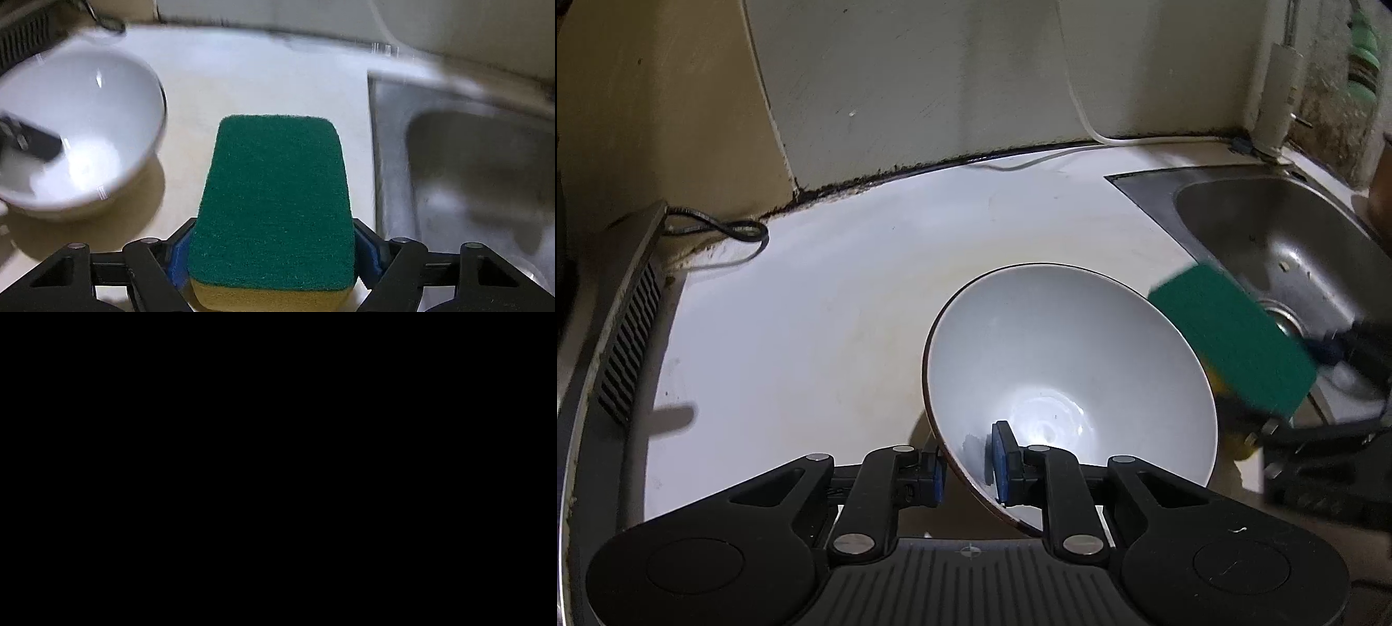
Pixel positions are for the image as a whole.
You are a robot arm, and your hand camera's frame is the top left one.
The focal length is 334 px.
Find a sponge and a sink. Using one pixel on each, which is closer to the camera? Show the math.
Sponge: at (274, 197), depth ≈ 12.1 cm
Sink: at (497, 192), depth ≈ 35.2 cm
Comparison: 12.1 < 35.2
Answer: sponge
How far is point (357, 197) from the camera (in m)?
0.203
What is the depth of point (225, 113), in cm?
26.8
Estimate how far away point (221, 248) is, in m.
0.108
